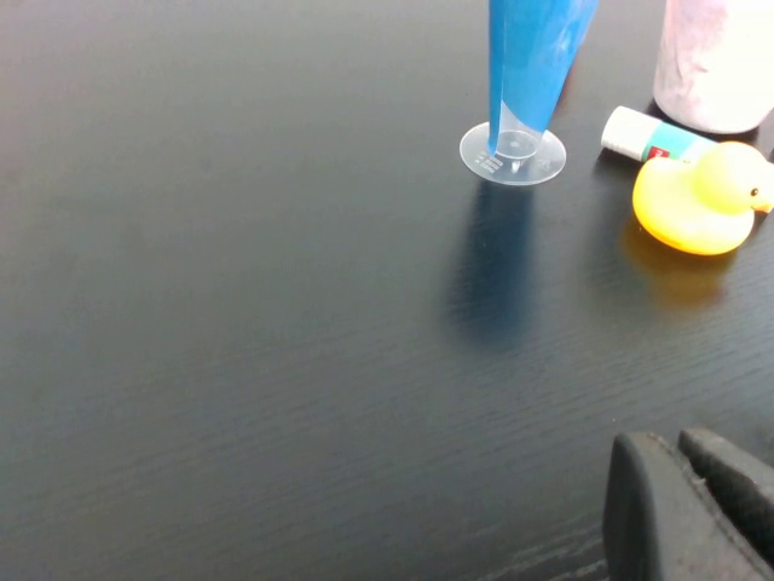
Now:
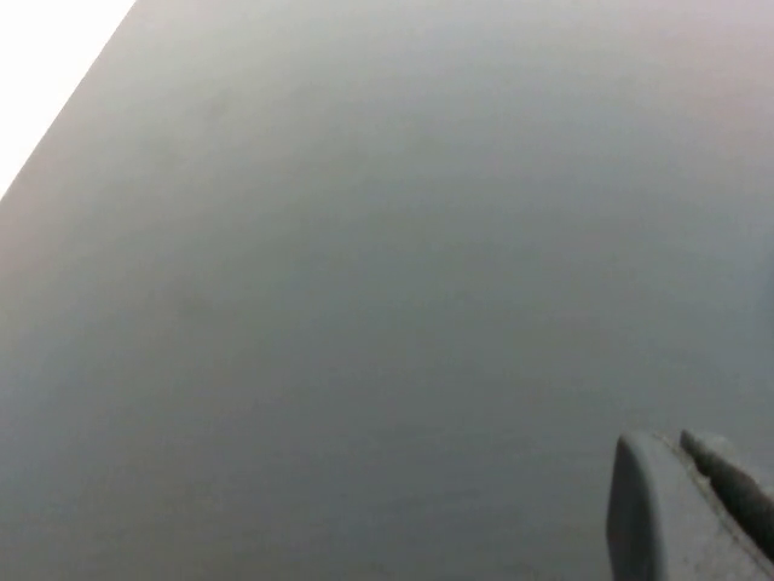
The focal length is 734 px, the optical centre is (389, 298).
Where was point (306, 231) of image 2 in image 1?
[4, 352]
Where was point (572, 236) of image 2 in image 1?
[248, 339]
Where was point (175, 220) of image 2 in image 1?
out of view
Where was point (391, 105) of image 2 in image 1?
[75, 185]
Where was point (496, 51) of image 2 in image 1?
[175, 114]
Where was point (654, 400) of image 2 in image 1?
[308, 494]
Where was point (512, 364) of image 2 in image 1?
[203, 478]
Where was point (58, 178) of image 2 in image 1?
out of view
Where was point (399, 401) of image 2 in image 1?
[111, 531]
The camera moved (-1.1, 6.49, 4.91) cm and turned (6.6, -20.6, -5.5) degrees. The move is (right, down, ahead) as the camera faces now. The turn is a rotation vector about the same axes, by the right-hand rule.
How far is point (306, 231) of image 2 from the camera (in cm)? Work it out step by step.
In image 1: (4, 352)
Lens distortion: small
With the camera's turn undone = (4, 352) rotated by (-6.6, 20.6, 5.5) degrees = (288, 406)
Shift in y = 406 − 231 = 175 px
Pixels from centre = 406 − 298 = 108 px
Depth = (focal length × move down − pixels from centre × move ahead) ÷ shift = (734 × 6.49 − 108 × 4.91) ÷ 175 = (4763.66 − 530.28) ÷ 175 = 4233.38 ÷ 175 = 24.2 cm
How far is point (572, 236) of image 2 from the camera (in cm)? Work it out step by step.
In image 1: (248, 339)
Lens distortion: small
With the camera's turn undone = (248, 339) rotated by (-6.6, 20.6, 5.5) degrees = (507, 424)
Shift in y = 424 − 236 = 188 px
Pixels from centre = 424 − 298 = 126 px
Depth = (focal length × move down − pixels from centre × move ahead) ÷ shift = (734 × 6.49 − 126 × 4.91) ÷ 188 = (4763.66 − 618.66) ÷ 188 = 4145 ÷ 188 = 22.0 cm
